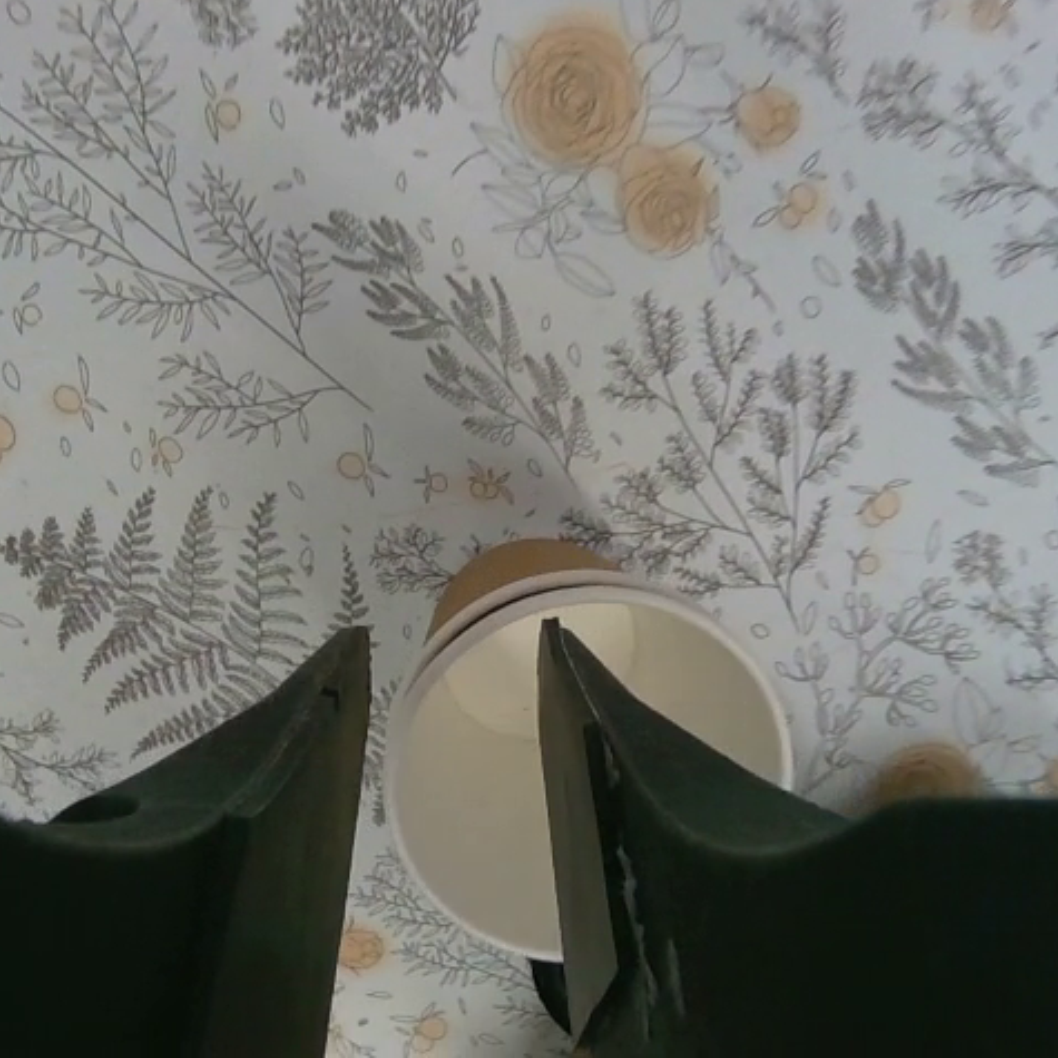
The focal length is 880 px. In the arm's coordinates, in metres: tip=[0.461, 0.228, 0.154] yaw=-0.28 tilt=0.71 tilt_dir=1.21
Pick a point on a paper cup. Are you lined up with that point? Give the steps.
Paper cup: pixel (464, 778)
Where the gripper would land if lowered straight down: (434, 523)
Gap right in the picture ≈ 0.007 m
Gap up in the picture ≈ -0.063 m
Picture right, in the arm's axes = (cos(yaw), sin(yaw)) = (cos(-0.28), sin(-0.28)) = (0.961, -0.276)
Picture up, in the arm's axes = (-sin(yaw), cos(yaw)) = (0.276, 0.961)
Move = gap right × picture right + gap up × picture up = 0.007 × (0.961, -0.276) + (-0.063) × (0.276, 0.961) = (-0.011, -0.062) m
Goal = tip + move = (0.461, 0.228) + (-0.011, -0.062) = (0.450, 0.166) m
Length of the move = √((-0.011)² + (-0.062)²) = 0.063 m
Lined up (within 0.02 m)? 0.063 ≥ 0.02, so no
